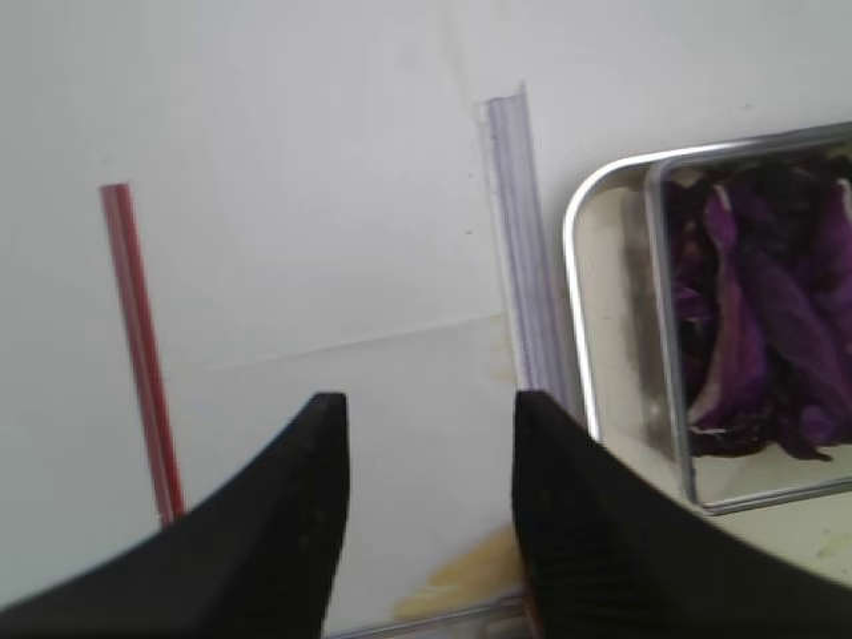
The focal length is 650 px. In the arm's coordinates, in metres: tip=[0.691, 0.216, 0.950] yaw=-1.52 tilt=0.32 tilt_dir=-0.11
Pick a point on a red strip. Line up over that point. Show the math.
Red strip: pixel (141, 345)
Going straight down, the gripper lands at: (405, 332)
Gap right in the picture: about -0.112 m
Gap up in the picture: about -0.005 m
Picture right, in the arm's axes = (cos(yaw), sin(yaw)) = (cos(-1.52), sin(-1.52)) = (0.051, -0.999)
Picture up, in the arm's axes = (-sin(yaw), cos(yaw)) = (0.999, 0.051)
Move = gap right * picture right + gap up * picture up = -0.112 * (0.051, -0.999) + (-0.005) * (0.999, 0.051) = (-0.011, 0.112) m
New position = tip + move = (0.691, 0.216) + (-0.011, 0.112) = (0.680, 0.328) m
Distance to move = sqrt((-0.011)^2 + 0.112^2) = 0.113 m
Lined up before the move (within 0.02 m)? 0.113 >= 0.02, so no
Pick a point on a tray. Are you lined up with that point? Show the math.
Tray: pixel (577, 253)
Going straight down, the gripper lands at: (405, 332)
Gap right in the picture: about 0.076 m
Gap up in the picture: about 0.034 m
Picture right, in the arm's axes = (cos(yaw), sin(yaw)) = (cos(-1.52), sin(-1.52)) = (0.051, -0.999)
Picture up, in the arm's axes = (-sin(yaw), cos(yaw)) = (0.999, 0.051)
Move = gap right * picture right + gap up * picture up = 0.076 * (0.051, -0.999) + 0.034 * (0.999, 0.051) = (0.038, -0.074) m
New position = tip + move = (0.691, 0.216) + (0.038, -0.074) = (0.729, 0.142) m
Distance to move = sqrt(0.038^2 + (-0.074)^2) = 0.083 m
Lined up (within 0.02 m)? 0.083 >= 0.02, so no
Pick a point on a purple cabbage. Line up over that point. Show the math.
Purple cabbage: pixel (760, 321)
Going straight down, the gripper lands at: (405, 332)
Gap right in the picture: about 0.139 m
Gap up in the picture: about 0.007 m
Picture right, in the arm's axes = (cos(yaw), sin(yaw)) = (cos(-1.52), sin(-1.52)) = (0.051, -0.999)
Picture up, in the arm's axes = (-sin(yaw), cos(yaw)) = (0.999, 0.051)
Move = gap right * picture right + gap up * picture up = 0.139 * (0.051, -0.999) + 0.007 * (0.999, 0.051) = (0.014, -0.139) m
New position = tip + move = (0.691, 0.216) + (0.014, -0.139) = (0.705, 0.077) m
Distance to move = sqrt(0.014^2 + (-0.139)^2) = 0.140 m
Lined up before the move (within 0.02 m)? 0.140 >= 0.02, so no
